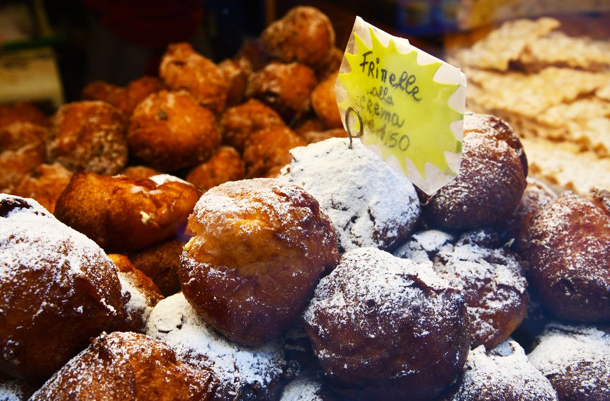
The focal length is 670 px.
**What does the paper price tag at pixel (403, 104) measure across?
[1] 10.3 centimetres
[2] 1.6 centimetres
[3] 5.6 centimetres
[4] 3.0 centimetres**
[3]

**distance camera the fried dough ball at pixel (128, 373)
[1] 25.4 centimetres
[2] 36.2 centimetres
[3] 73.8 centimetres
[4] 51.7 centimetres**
[1]

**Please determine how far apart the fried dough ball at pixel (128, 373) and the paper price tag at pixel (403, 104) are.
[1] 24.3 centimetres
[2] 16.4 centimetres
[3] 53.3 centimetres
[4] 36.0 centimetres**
[2]

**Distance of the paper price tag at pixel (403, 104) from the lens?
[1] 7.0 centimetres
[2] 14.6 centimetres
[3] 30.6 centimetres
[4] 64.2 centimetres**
[3]

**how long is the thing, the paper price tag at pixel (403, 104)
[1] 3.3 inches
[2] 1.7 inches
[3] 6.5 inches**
[1]

